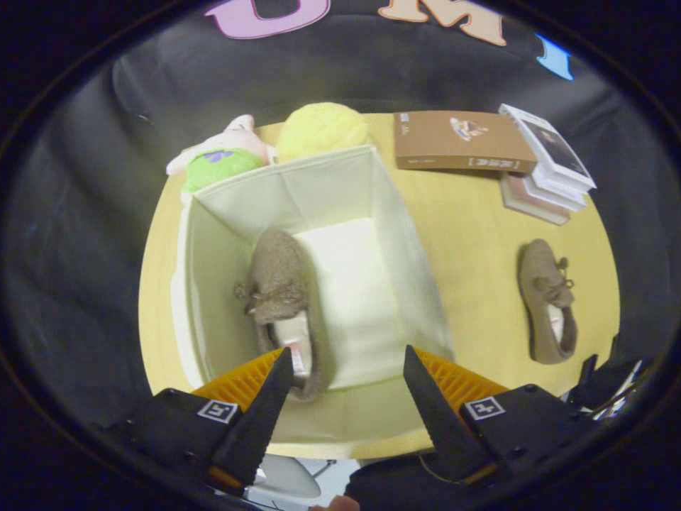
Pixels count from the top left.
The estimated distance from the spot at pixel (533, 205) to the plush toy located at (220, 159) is 55.4 cm.
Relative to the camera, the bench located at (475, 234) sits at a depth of 33.8 cm.
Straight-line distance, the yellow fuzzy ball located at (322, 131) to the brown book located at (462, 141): 24.2 cm.
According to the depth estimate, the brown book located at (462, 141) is 32.4 cm from the camera.
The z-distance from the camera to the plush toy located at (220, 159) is 31.2 cm.
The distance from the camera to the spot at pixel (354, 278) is 32.1 cm.
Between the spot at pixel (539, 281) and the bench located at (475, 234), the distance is 14.1 cm.
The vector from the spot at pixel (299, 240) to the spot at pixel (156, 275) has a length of 34.4 cm.
